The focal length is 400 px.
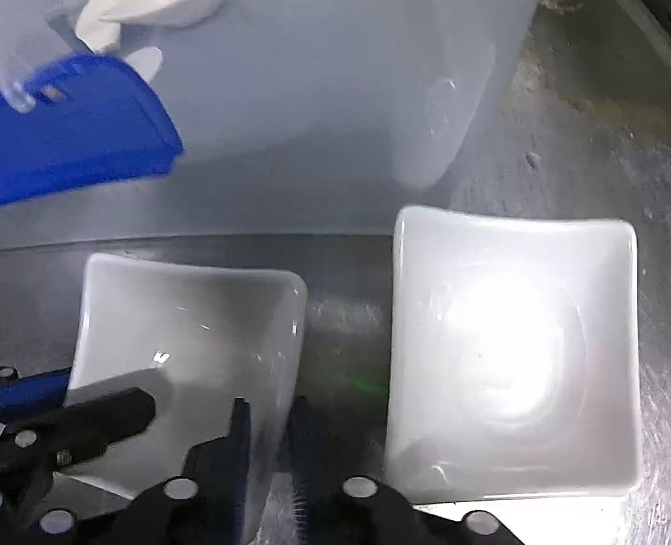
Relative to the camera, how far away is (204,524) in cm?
6.4

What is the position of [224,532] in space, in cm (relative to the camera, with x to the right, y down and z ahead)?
(-1.9, 5.0, 6.2)

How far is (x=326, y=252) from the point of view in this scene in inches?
6.77

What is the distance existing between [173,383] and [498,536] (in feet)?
0.424

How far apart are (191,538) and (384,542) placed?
3.6 centimetres

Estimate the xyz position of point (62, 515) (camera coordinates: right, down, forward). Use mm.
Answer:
(-51, 47, 54)

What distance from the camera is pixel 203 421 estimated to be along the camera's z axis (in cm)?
14.2

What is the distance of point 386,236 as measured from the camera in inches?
6.83

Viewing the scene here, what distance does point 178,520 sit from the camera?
6.3 cm

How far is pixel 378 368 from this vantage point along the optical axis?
0.516 ft

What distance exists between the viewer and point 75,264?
18.3cm

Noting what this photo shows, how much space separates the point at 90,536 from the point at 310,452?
0.181 feet

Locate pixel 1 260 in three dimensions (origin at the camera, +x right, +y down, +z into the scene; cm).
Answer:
(-21.0, -1.2, 19.1)

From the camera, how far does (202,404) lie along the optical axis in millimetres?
144

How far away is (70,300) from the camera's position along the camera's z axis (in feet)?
0.584

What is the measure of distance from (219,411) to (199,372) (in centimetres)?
1.8
